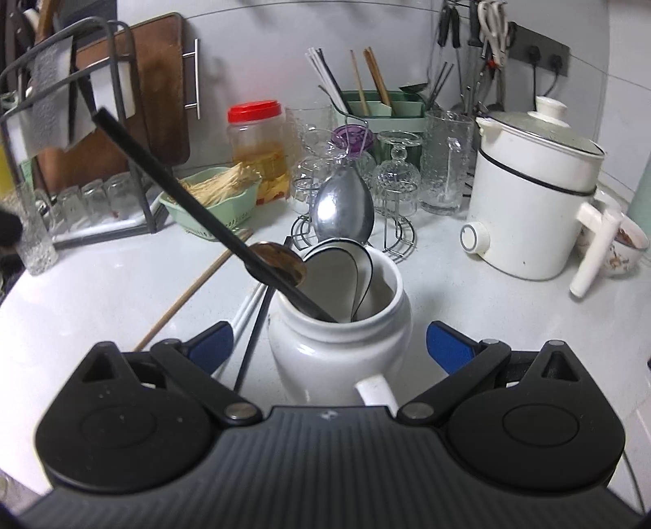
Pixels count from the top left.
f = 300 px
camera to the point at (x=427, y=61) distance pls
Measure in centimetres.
48.7

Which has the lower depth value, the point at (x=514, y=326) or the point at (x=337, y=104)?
point at (x=514, y=326)

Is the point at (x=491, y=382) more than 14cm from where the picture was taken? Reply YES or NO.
NO.

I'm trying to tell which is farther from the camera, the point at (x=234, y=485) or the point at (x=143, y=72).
point at (x=143, y=72)

